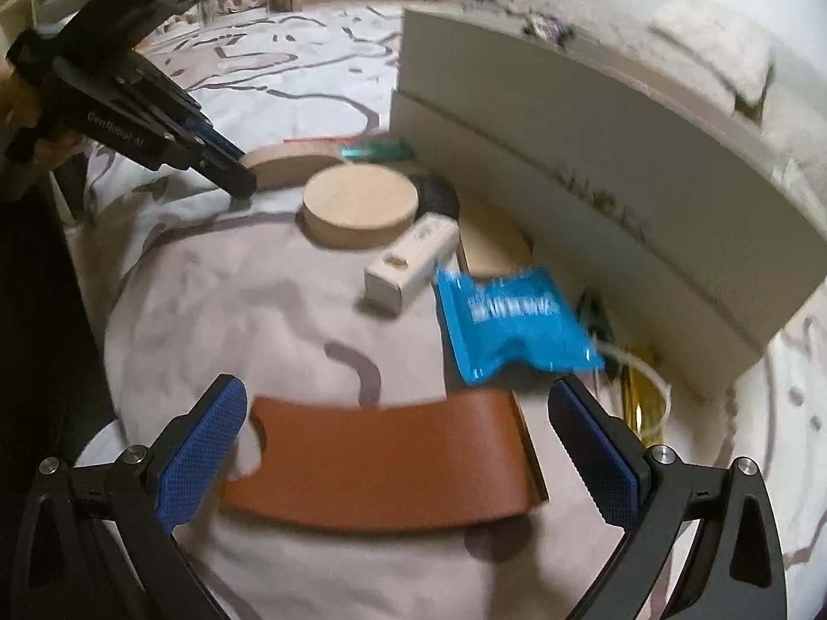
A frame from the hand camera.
A person faces the camera. To push the blue packet @ (500, 322) toward the round wooden lid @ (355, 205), which way should they slide it, their right or left? Answer: Right.
If the arm adds an item to the right end of the row formed by the blue packet @ (500, 322) and the round wooden lid, which one does it go next to, the round wooden lid or the blue packet @ (500, 322)? Answer: The blue packet.
Plotting raw top-origin pixel (x, y) centers on a standard y-up chart, which point sits nearer the chart's top, the round wooden lid or the blue packet @ (500, 322)? Answer: The blue packet.
Compared with the round wooden lid, does the blue packet @ (500, 322) have more room between it and the photo's top edge? Answer: Yes.
